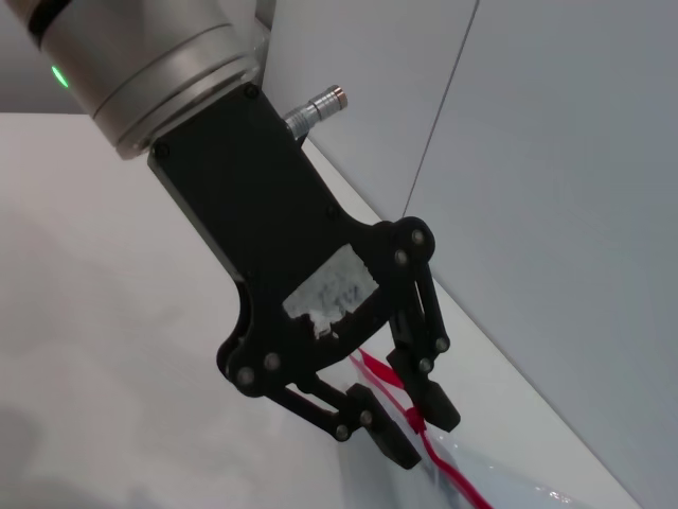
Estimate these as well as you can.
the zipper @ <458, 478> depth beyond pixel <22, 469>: 7.0 cm.
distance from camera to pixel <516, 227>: 52.6 cm.
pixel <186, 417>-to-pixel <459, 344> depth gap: 13.4 cm.
